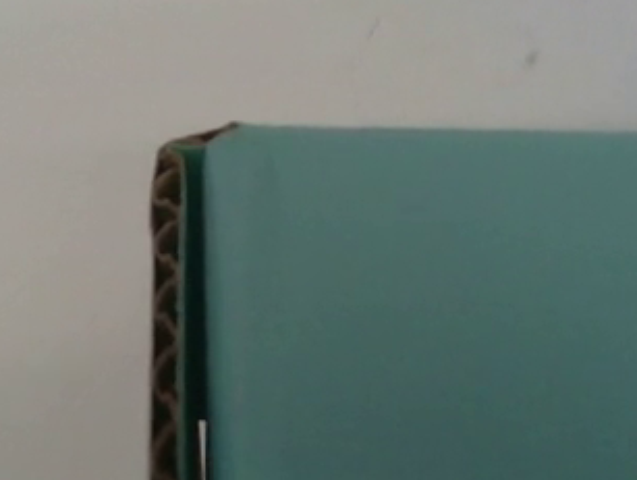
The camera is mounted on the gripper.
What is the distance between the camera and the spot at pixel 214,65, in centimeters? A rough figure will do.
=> 20 centimeters.
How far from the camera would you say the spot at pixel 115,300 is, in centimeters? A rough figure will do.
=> 17 centimeters.
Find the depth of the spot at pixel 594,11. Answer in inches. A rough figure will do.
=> 8 inches.
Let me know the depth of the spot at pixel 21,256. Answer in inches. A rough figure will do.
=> 7 inches.
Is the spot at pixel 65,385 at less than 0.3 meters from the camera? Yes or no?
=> Yes.
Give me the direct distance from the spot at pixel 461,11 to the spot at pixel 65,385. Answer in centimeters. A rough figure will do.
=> 13 centimeters.
